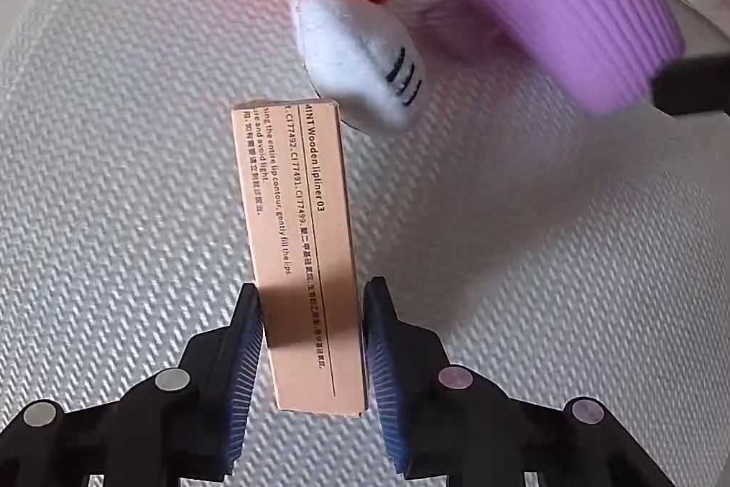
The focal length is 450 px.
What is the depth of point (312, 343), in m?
0.118
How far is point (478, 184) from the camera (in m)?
0.147
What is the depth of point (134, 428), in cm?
6.4
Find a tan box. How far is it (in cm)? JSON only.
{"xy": [291, 161], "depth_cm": 11.0}
